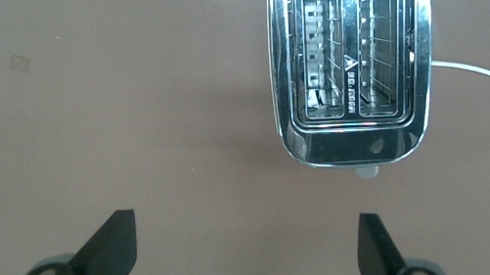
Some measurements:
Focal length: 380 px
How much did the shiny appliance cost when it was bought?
The photo can't tell us what it cost.
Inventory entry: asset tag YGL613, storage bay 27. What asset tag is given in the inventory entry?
The asset tag is YGL613.
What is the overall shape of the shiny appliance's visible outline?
It looks like a long rectangle with rounded corners.
The toaster @ (349, 76) — how much sideways and how much up or down to line up? I need it in inches. Tell me briefly.
Slide 3.3in right and 1.7in up.
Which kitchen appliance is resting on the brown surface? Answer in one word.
Toaster
